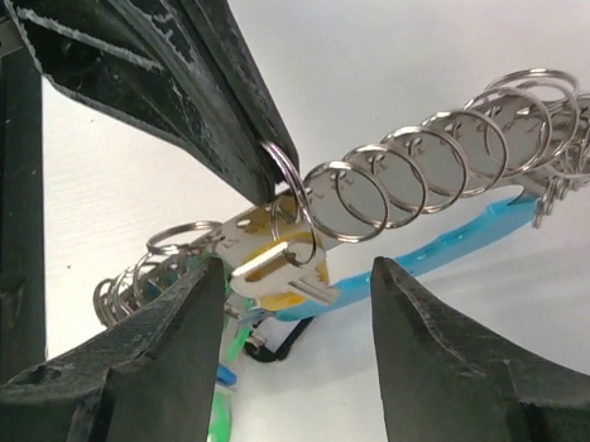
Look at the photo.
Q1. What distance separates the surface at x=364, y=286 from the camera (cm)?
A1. roughly 25 cm

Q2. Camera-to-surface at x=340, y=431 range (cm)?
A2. roughly 24 cm

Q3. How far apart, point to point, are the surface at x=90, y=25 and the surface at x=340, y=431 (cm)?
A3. roughly 19 cm

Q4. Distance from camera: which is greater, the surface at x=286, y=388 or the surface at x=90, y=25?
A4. the surface at x=286, y=388

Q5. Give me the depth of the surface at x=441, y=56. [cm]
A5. roughly 32 cm

